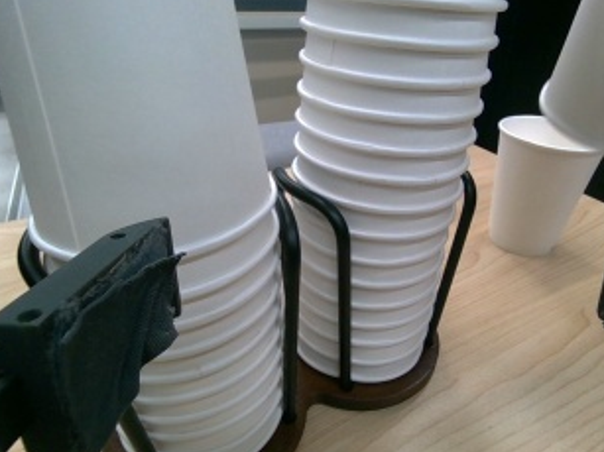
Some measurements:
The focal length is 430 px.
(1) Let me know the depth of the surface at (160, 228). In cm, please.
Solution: 9.1 cm
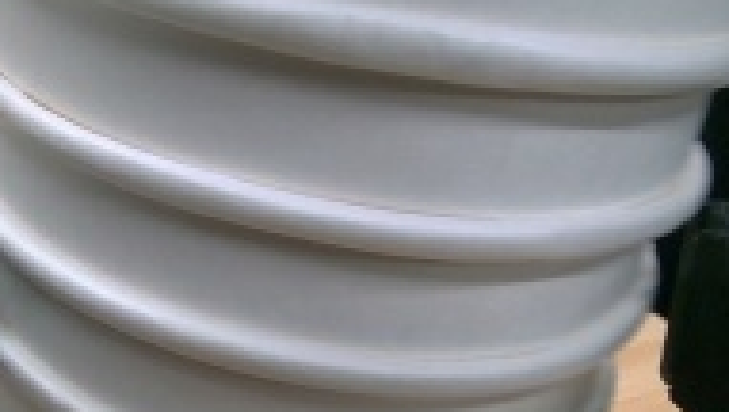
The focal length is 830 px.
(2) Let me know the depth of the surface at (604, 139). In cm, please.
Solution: 6.3 cm
